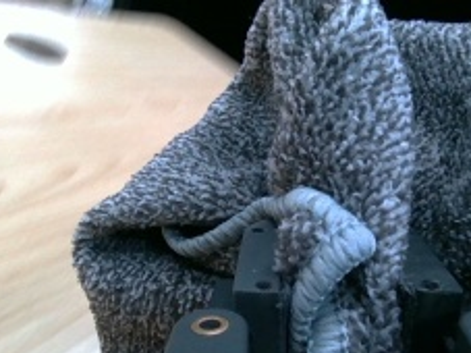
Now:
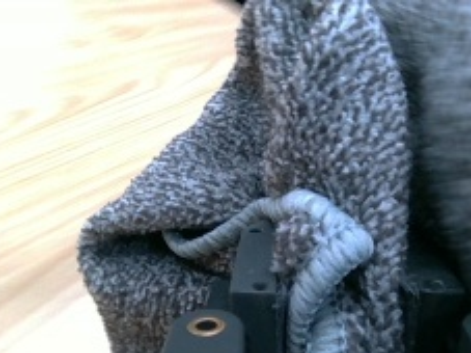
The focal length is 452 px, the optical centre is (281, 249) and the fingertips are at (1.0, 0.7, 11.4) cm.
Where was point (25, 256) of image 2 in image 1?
[28, 281]
